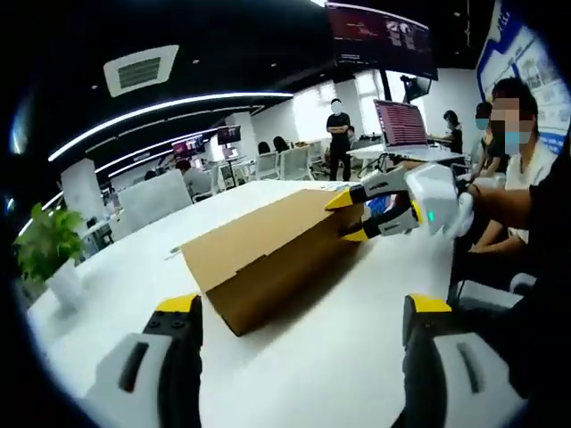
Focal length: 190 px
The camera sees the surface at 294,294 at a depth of 26.5 cm.
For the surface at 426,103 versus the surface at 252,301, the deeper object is the surface at 426,103.
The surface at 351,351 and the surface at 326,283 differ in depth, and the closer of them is the surface at 351,351.
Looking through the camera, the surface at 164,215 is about 92.4 cm away.
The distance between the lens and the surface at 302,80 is 387.3 cm.
